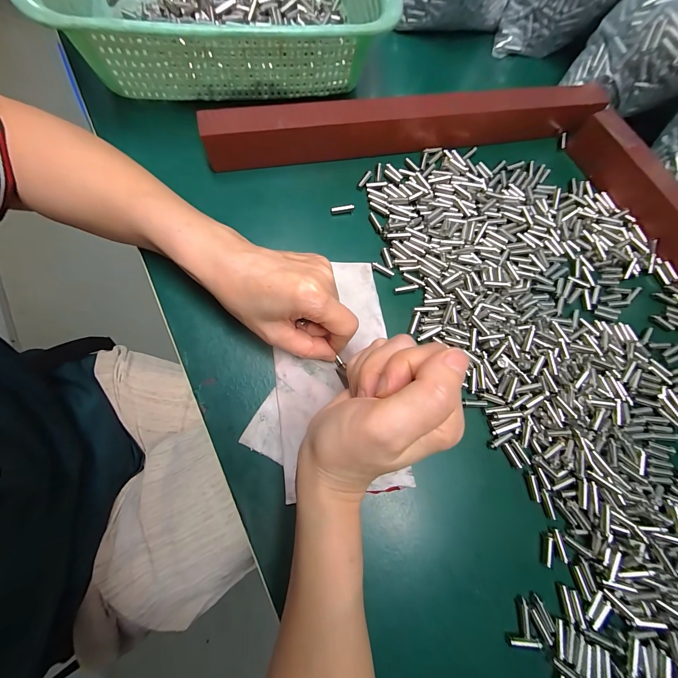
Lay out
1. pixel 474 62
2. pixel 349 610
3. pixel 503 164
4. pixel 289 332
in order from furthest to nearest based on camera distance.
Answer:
pixel 474 62 > pixel 503 164 > pixel 289 332 > pixel 349 610

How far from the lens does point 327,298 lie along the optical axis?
18.0 centimetres

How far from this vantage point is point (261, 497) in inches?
7.89

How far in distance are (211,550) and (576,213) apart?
47.0 centimetres

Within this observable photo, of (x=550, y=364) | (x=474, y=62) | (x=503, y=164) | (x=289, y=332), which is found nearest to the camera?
(x=289, y=332)

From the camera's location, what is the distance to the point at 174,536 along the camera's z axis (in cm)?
26.6

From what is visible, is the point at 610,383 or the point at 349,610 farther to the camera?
the point at 610,383

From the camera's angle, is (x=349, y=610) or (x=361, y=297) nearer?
(x=349, y=610)

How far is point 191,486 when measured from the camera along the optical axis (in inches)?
10.57

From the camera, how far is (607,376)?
245 mm

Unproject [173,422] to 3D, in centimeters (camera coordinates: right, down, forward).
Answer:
(-19.6, 9.9, 34.7)

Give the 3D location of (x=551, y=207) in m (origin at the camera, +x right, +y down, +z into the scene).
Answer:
(0.213, -0.132, 0.293)

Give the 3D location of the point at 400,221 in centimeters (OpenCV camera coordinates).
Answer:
(5.6, -10.7, 26.9)

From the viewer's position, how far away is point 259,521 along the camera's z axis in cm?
19.6

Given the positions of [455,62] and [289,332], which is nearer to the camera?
[289,332]

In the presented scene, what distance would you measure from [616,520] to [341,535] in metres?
0.207

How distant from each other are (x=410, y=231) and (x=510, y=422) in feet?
0.584

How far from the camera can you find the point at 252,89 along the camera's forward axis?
0.279 metres

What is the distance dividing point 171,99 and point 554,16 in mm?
420

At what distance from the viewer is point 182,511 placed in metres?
0.265

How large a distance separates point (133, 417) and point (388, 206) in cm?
36.5

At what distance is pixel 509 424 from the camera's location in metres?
0.224

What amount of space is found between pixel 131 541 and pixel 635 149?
2.017ft
